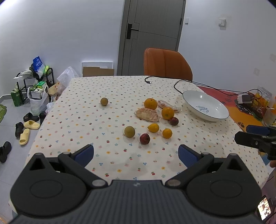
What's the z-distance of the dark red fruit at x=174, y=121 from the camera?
Somewhere near 359 millimeters.
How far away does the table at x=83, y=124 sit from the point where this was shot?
Maybe 322 millimeters.
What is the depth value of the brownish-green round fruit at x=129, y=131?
298 millimeters, roughly.
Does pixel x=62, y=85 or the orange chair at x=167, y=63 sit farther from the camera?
Pixel x=62, y=85 is farther.
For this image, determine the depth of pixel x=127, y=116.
It's about 377 millimeters away.
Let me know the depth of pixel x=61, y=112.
Looks like 345 millimeters.
